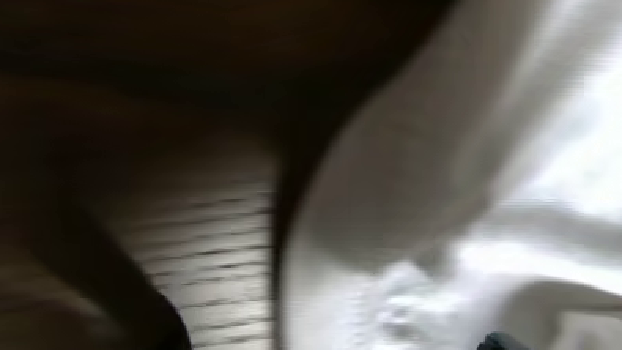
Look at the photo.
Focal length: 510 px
(1) Report the depth value at the surface at column 378, row 177. (Unit: cm) Tell me briefly.
Solution: 9.5 centimetres, roughly.
(2) What's the depth of the surface at column 88, row 254 in this frame? (Unit: cm) Tell me briefly.
Solution: Maybe 8.5 centimetres.
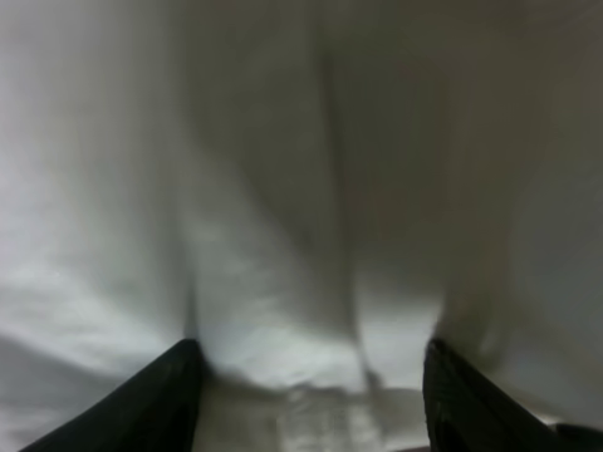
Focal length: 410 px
(3) Report the depth value at the surface at column 506, row 92. (Unit: cm) Tell me briefly.
Solution: 7.7 centimetres, roughly.
(4) What's the depth of the surface at column 114, row 259 in this frame? (Unit: cm) Tell me briefly.
Solution: Maybe 10.3 centimetres.
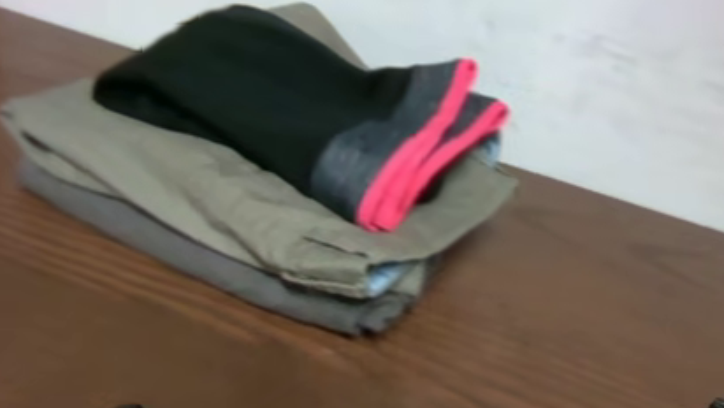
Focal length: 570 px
(5) Report the depth value at the surface at column 238, row 400. (Unit: cm) Tell me briefly.
Solution: 29.7 centimetres, roughly.
(6) What's the depth of the surface at column 118, row 391 in this frame? (Unit: cm) Tell me briefly.
Solution: Maybe 28.9 centimetres.
